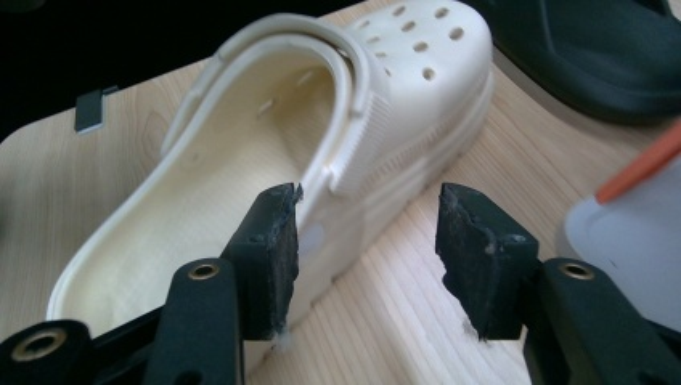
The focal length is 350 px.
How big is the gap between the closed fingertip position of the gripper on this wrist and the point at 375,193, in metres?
0.050

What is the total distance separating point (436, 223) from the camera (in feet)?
0.624

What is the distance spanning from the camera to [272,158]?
0.188 metres

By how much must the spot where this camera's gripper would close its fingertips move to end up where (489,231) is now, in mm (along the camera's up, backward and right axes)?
(-2, 37, 23)

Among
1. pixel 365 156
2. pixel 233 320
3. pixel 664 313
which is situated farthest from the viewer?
pixel 664 313

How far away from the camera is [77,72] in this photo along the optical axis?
0.311 metres

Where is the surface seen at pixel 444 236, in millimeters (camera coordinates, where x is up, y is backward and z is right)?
(-13, -99, 30)

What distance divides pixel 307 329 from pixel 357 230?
0.175 ft

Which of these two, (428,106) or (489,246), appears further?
(428,106)

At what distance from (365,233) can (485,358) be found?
0.250 ft

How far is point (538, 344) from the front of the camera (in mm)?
69

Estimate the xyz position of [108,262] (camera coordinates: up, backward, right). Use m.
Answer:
(-0.031, -0.151, -0.101)

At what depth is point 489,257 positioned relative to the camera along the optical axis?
74mm

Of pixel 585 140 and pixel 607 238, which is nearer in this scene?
pixel 607 238

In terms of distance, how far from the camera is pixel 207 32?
333 millimetres

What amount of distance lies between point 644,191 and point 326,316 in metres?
0.171

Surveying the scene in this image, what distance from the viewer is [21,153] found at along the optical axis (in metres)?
0.271

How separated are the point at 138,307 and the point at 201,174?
0.065 m

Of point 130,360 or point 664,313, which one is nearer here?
point 130,360

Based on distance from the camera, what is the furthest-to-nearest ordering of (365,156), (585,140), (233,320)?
(585,140), (365,156), (233,320)

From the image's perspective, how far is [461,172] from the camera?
207mm

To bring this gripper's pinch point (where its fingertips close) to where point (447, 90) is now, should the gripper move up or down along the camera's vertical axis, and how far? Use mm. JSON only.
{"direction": "up", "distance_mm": 55}

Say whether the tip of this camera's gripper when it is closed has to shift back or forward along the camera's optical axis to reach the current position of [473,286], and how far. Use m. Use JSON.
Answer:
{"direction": "back", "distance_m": 0.030}

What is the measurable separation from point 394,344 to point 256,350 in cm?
6.2

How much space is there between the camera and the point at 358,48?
118 mm

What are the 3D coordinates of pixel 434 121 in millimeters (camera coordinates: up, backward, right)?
(34, -165, 45)

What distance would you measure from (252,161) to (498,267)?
0.142 metres
